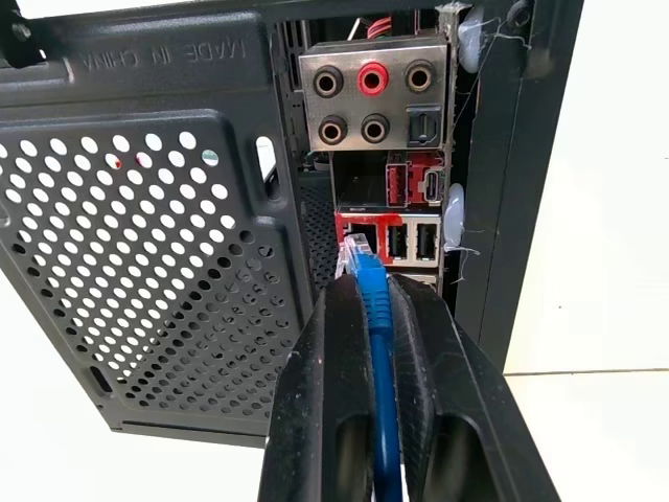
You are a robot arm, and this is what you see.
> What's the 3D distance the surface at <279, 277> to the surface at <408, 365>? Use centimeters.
roughly 7.6 centimeters
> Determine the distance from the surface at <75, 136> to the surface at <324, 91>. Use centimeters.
roughly 7.5 centimeters
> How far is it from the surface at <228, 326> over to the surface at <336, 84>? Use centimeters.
roughly 9.7 centimeters
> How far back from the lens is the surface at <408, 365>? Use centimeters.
roughly 7.0 centimeters
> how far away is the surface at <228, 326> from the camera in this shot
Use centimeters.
roughly 15.6 centimeters
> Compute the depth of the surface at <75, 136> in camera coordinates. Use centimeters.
roughly 11.9 centimeters
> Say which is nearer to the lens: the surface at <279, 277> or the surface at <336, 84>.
the surface at <336, 84>
